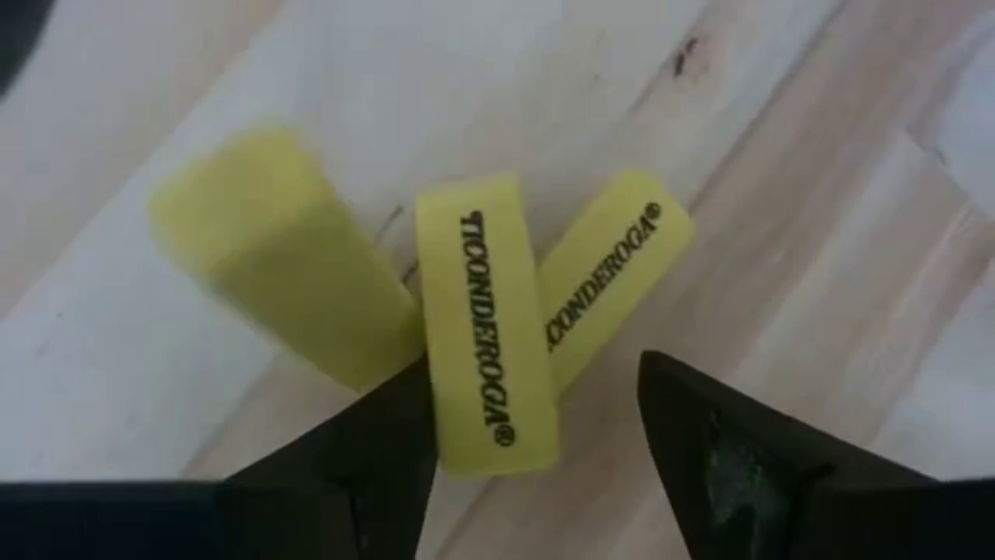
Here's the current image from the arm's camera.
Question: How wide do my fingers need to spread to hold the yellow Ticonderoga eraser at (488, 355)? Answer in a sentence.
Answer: The real width of the yellow Ticonderoga eraser at (488, 355) is roughly 0.021m.

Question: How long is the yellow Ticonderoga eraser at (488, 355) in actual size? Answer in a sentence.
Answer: Based on the photo, the length of the yellow Ticonderoga eraser at (488, 355) is estimated at 0.053m.

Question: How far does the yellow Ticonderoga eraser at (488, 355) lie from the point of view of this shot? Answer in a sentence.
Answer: Relative to the camera, the yellow Ticonderoga eraser at (488, 355) sits at a depth of 0.090m.

